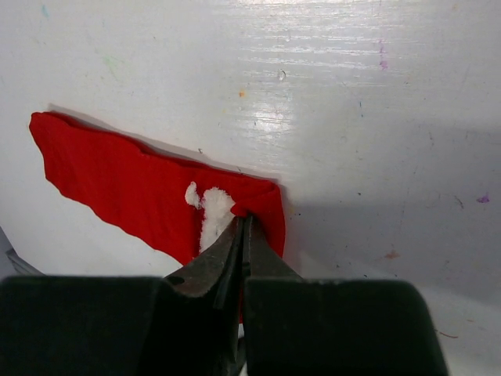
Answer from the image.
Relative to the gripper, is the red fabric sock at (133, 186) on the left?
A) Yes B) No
A) Yes
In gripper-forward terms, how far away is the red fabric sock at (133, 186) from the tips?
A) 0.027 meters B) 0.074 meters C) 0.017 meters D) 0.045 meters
D) 0.045 meters
